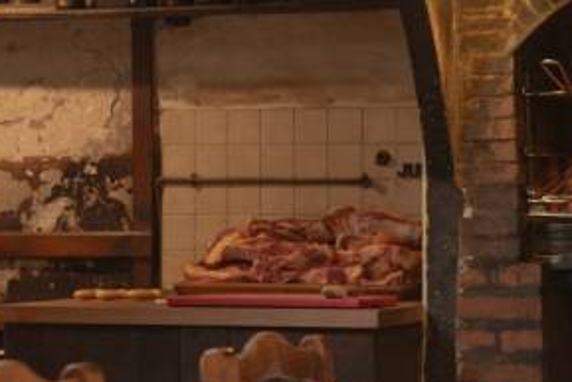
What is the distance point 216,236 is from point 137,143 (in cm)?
49

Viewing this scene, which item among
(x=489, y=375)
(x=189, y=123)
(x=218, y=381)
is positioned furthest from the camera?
(x=189, y=123)

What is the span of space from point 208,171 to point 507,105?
4.58 feet

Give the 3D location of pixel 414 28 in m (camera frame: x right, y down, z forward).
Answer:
(0.41, -0.52, 5.59)

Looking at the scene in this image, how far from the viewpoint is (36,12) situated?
6.71 meters

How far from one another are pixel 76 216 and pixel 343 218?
3.95 feet

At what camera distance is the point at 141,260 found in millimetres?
6761

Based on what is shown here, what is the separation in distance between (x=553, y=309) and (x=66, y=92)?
223cm

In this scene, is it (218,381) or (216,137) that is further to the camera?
(216,137)

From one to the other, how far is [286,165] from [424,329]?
3.30ft

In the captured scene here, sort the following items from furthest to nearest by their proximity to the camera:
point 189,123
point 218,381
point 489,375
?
1. point 189,123
2. point 489,375
3. point 218,381

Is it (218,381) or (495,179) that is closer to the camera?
(218,381)

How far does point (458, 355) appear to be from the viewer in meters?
5.76

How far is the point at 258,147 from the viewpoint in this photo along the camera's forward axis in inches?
261

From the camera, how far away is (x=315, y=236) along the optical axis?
20.3 feet

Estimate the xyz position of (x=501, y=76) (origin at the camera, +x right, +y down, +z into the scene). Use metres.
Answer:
(0.71, -0.38, 5.74)

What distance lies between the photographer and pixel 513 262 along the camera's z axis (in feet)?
18.7

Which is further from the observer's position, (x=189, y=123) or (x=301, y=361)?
(x=189, y=123)

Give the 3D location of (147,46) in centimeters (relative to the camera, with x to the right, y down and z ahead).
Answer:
(-53, -55, 676)

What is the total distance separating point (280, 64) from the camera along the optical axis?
662cm

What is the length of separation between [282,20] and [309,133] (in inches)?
17.5

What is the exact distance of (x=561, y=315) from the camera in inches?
229

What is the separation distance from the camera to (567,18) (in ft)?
19.4
